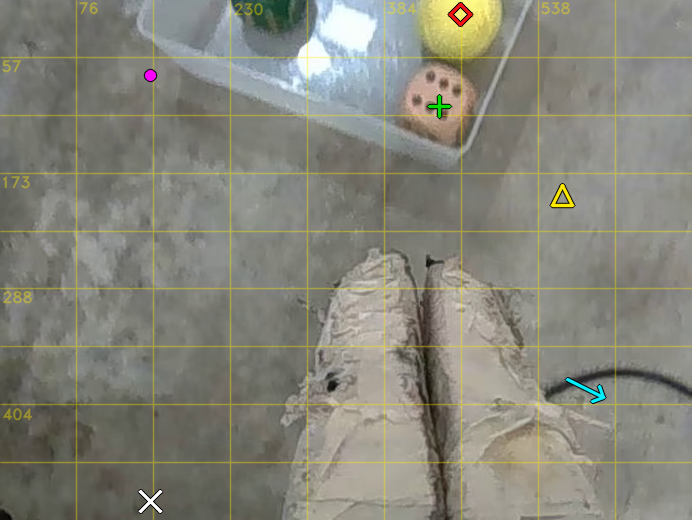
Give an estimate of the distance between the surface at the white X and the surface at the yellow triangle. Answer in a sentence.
It comes to 40.2 cm.
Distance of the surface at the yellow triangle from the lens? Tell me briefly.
63.3 cm or so.
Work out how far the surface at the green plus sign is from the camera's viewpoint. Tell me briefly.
Roughly 60.2 cm from the viewpoint.
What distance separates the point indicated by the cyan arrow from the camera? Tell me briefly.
Depth: 59.9 cm.
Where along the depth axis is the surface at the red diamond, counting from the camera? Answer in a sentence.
The camera is 60.6 cm from the surface at the red diamond.
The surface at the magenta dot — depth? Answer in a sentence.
It's about 68.3 cm away.
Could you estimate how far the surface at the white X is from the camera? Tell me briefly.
Close to 61.0 cm.
